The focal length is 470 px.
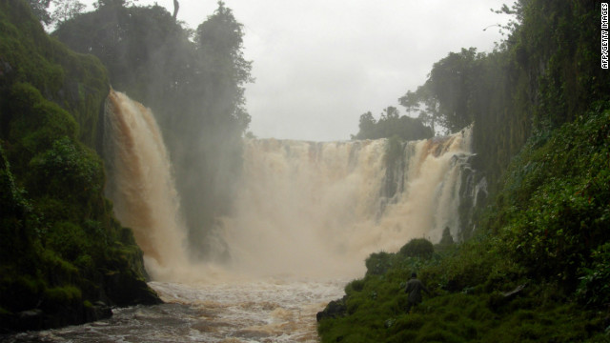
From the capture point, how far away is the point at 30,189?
13.1 metres

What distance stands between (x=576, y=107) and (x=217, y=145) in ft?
75.1

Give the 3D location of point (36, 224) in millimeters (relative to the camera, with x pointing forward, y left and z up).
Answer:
(11922, 6797, -1340)

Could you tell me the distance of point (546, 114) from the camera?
50.2 ft

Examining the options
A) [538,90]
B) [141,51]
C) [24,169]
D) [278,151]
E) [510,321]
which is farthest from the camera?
[278,151]

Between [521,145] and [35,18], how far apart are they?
19117 millimetres

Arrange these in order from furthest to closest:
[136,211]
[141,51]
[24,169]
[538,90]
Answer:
[141,51] > [136,211] > [538,90] > [24,169]

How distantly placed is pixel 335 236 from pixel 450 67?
13.1 metres

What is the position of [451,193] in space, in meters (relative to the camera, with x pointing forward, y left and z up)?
(25.30, -7.86, -1.20)

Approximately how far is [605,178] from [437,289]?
3.98 m

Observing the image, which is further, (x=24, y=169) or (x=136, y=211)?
(x=136, y=211)

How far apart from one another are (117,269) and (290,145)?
23.1 metres

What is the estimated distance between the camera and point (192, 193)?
95.7 ft

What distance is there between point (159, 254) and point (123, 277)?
8.31 metres

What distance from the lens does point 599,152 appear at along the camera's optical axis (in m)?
10.2

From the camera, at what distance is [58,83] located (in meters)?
16.9

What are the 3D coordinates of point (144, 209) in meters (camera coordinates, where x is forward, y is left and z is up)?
(21.42, 7.31, -1.71)

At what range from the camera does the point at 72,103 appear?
17.6m

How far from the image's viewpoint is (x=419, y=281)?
10328mm

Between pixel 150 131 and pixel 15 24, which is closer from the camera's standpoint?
pixel 15 24

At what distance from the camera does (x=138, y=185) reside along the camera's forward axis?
21328mm

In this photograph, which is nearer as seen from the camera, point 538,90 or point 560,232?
point 560,232

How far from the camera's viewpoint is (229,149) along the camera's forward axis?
3244 centimetres
